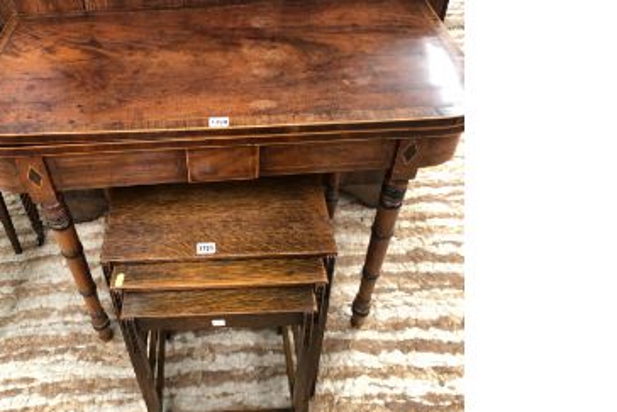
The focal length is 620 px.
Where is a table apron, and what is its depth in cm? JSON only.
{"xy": [214, 161], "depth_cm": 121.5}
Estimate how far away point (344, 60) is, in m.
1.296
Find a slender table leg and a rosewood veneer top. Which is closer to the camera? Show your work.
Slender table leg: pixel (65, 238), depth ≈ 140.6 cm
Rosewood veneer top: pixel (221, 73), depth ≈ 127.1 cm
Compare the depths: 127.1 < 140.6
Closer to the camera: rosewood veneer top
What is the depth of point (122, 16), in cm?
148.0
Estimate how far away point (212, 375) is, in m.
1.650
